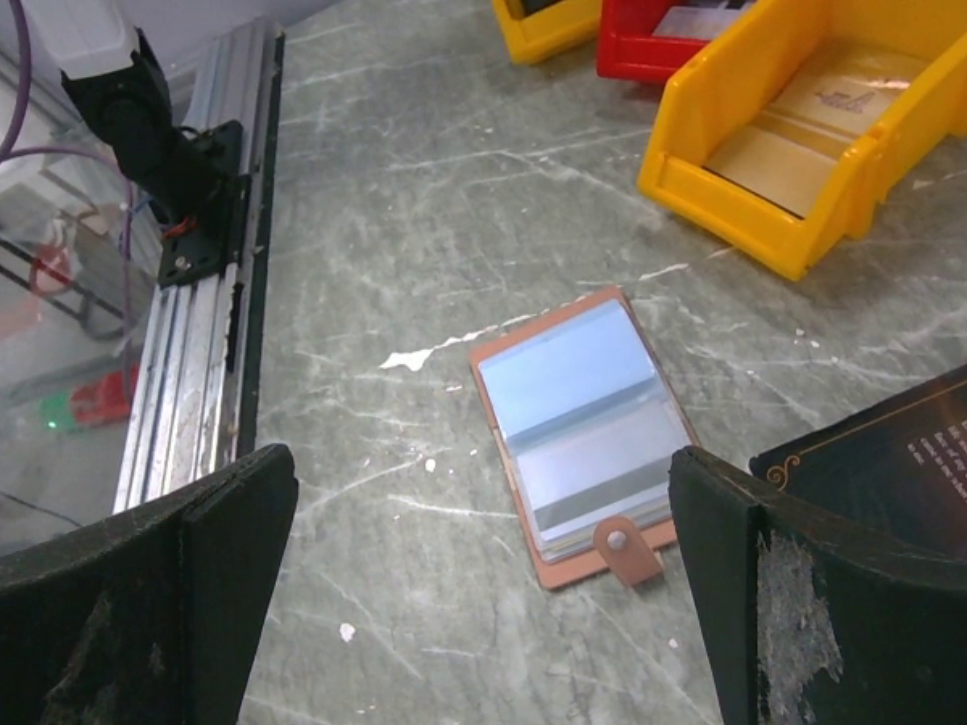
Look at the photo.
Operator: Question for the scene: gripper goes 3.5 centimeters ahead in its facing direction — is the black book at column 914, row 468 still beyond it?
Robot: yep
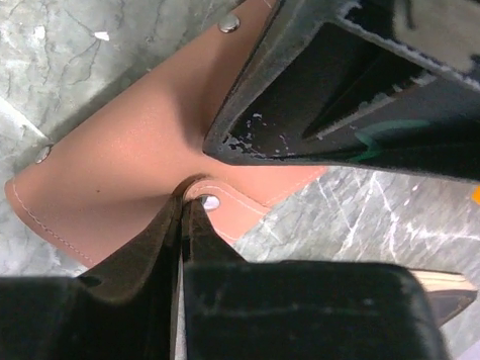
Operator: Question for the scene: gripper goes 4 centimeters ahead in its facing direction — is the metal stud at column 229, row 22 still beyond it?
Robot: nope
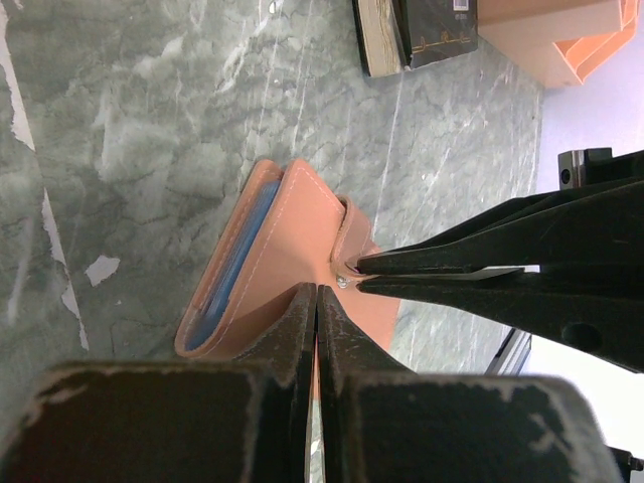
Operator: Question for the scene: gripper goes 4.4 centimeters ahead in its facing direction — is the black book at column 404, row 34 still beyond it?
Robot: yep
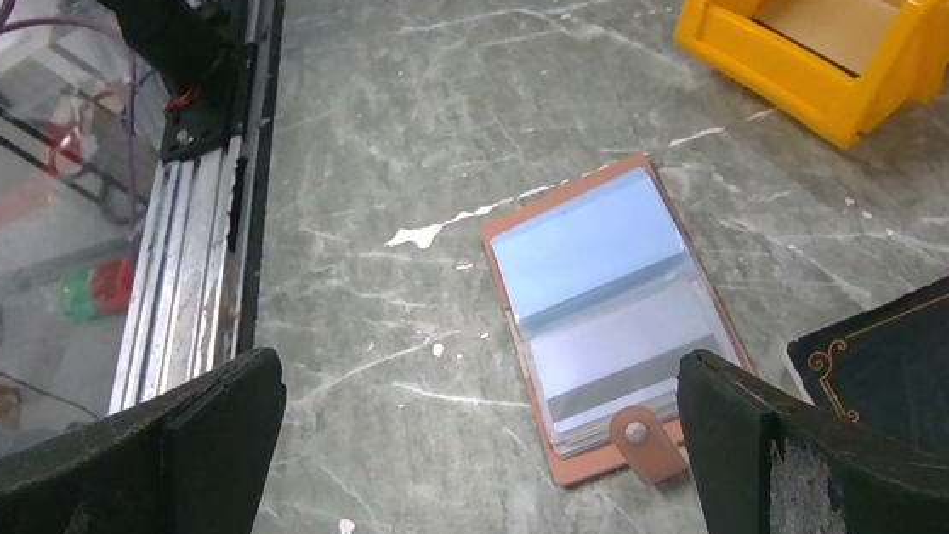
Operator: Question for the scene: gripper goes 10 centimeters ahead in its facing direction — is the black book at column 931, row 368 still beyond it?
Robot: nope
